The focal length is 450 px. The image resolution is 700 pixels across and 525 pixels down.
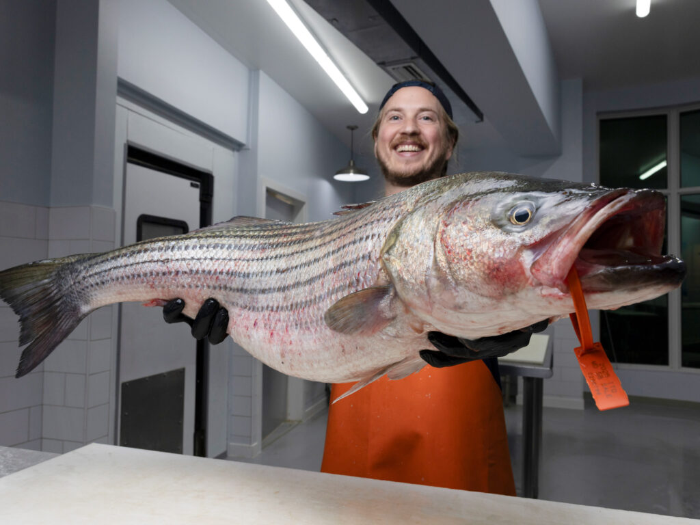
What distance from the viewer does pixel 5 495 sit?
105 centimetres

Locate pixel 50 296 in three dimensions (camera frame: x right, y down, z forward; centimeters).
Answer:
(-79, 9, 118)

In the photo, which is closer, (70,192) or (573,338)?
(70,192)

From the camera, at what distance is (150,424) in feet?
10.8

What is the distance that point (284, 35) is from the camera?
398 cm

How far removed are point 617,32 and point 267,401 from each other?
216 inches

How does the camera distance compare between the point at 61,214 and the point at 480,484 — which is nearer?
the point at 480,484

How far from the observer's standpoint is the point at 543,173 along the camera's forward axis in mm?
6059

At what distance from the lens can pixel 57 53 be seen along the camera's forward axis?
101 inches

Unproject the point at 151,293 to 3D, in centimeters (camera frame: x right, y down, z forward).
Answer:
(-52, 8, 116)

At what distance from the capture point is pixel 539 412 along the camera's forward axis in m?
2.60

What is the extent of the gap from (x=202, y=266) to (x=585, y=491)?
375 centimetres

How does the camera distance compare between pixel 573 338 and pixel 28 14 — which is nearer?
pixel 28 14

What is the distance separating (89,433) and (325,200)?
15.0 feet

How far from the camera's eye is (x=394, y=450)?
1457 millimetres

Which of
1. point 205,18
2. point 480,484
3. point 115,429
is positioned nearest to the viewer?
point 480,484

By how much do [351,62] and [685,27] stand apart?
11.3 feet

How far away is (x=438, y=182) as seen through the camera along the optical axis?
0.83m

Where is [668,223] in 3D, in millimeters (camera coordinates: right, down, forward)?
(4400, -534, 6180)

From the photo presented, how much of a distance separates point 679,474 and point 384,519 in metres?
4.16

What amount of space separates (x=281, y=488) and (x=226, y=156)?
12.0 feet

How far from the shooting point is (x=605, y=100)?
631 centimetres

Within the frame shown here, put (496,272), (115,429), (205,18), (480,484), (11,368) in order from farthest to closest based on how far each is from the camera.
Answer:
(205,18), (115,429), (11,368), (480,484), (496,272)
